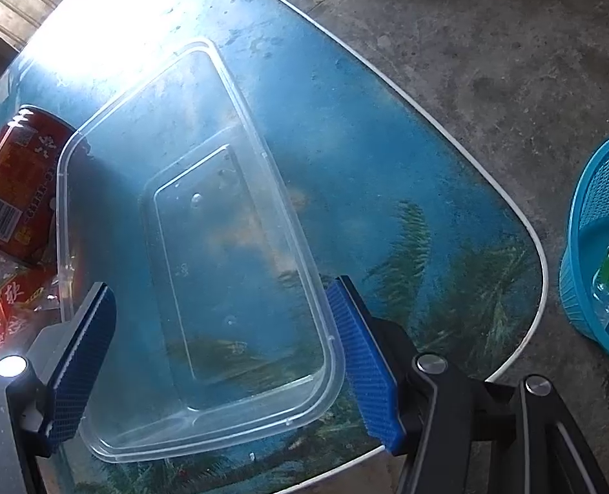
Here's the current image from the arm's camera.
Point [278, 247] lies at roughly 16.9 centimetres from the camera.
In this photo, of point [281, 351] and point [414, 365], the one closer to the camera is point [414, 365].
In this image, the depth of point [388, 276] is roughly 14.7 centimetres.
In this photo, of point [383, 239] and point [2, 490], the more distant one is point [383, 239].
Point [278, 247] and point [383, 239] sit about 4.5 centimetres from each other.
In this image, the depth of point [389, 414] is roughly 7.8 centimetres.
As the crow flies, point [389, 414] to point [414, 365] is 1.2 centimetres.
